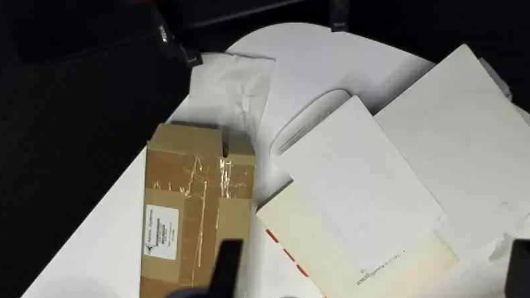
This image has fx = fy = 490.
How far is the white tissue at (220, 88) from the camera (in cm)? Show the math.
Physical size ≈ 11.2 cm
Edges: (190, 80), (266, 100)
Size in pixels = √((266 - 190)² + (100 - 80)²) = 79 px
Depth = focal length × physical size / size in pixels = 490 × 11.2 / 79 = 69.5 cm
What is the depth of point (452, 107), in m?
0.659
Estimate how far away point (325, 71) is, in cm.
68.9
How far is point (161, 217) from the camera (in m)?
0.643
